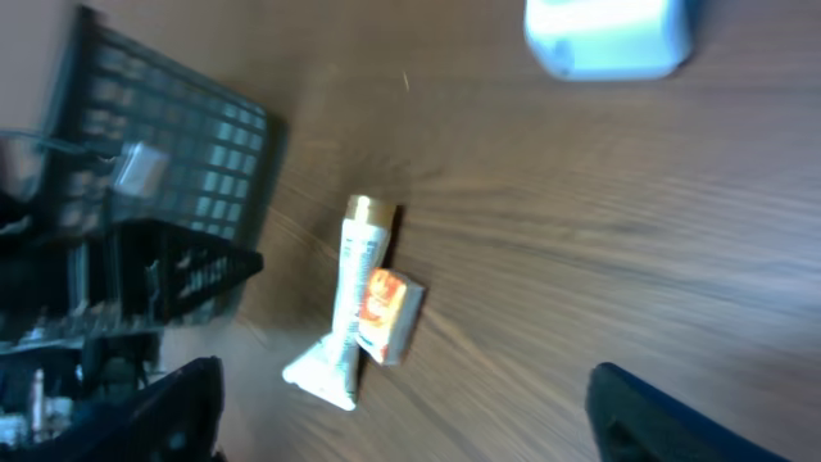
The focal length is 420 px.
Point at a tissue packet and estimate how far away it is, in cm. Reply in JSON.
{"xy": [388, 315], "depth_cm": 35.1}
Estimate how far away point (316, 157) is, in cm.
53.3
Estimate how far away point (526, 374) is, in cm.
28.6
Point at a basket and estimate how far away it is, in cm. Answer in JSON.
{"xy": [218, 159], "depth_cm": 56.0}
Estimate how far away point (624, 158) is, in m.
0.264
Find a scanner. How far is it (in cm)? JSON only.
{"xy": [609, 37], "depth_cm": 24.2}
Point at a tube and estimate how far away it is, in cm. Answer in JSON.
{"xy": [344, 302], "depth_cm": 37.7}
